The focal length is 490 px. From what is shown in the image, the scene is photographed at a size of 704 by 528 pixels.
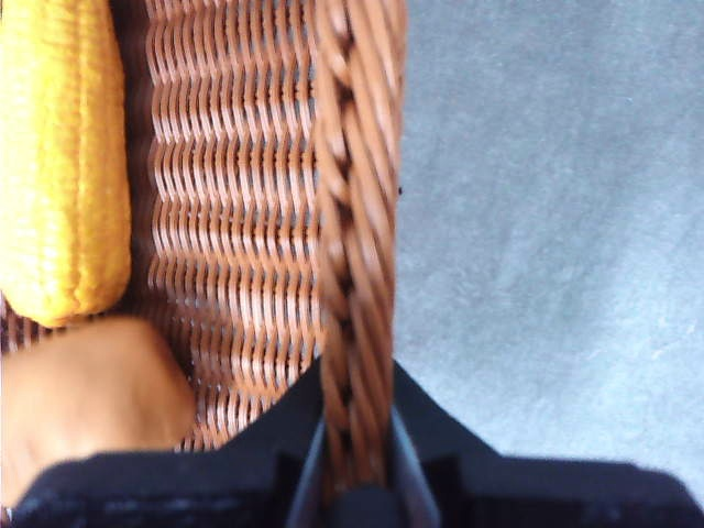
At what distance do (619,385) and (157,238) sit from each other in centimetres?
22.5

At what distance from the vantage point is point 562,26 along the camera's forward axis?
0.229 meters

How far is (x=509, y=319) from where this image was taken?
0.254 meters

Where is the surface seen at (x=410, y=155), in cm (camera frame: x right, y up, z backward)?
(2.6, 5.5, -25.3)

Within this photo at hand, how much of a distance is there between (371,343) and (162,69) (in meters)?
0.156

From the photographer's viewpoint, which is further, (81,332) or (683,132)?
(683,132)

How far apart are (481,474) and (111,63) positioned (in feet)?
0.651

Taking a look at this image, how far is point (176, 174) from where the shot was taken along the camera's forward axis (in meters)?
0.191

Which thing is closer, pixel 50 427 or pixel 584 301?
pixel 50 427

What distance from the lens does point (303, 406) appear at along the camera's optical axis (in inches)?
3.71

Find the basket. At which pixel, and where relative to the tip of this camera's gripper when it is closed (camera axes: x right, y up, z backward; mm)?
[243, 220], offset (-42, 41, -45)

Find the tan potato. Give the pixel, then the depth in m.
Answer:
(89, 397), 0.161 m

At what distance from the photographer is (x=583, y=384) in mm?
250

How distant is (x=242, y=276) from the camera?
0.180 m

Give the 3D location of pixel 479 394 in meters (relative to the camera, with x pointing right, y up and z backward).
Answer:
(0.063, -0.070, -0.264)

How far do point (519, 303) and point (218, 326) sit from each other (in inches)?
5.88

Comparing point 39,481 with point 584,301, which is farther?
point 584,301

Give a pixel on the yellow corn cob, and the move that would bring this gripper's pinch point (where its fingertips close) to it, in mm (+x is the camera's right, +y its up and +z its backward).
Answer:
(61, 165), offset (-106, 60, -43)

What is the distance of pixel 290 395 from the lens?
0.100 metres

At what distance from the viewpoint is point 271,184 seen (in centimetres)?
17.1
